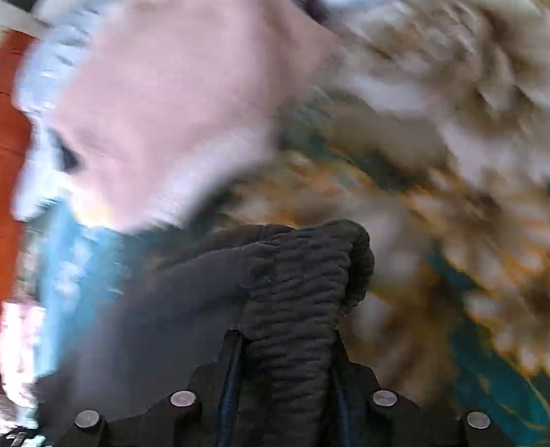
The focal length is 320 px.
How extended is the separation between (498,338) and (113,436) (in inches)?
6.73

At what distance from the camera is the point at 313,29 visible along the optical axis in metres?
0.262

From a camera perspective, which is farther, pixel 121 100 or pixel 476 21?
pixel 121 100

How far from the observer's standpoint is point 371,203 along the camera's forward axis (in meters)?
0.199

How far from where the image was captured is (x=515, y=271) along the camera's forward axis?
0.428 feet

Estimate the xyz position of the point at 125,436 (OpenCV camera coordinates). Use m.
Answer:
(-0.039, 0.053, 0.060)

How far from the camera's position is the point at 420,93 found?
20.1 centimetres

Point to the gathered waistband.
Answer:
(301, 301)

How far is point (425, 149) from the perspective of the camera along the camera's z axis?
18.7 cm

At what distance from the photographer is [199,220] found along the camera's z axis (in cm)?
30.0

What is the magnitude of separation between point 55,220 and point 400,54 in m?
0.912

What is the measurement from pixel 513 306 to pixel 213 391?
149mm

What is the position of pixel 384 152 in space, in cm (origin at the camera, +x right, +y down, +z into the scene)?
(7.4, -5.0, 20.5)

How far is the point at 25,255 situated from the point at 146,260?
1112 millimetres

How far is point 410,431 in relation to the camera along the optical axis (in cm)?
5.7

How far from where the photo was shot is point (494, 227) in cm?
14.5

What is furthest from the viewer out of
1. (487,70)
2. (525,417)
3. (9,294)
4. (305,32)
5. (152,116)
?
(9,294)

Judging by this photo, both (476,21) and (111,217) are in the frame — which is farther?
(111,217)
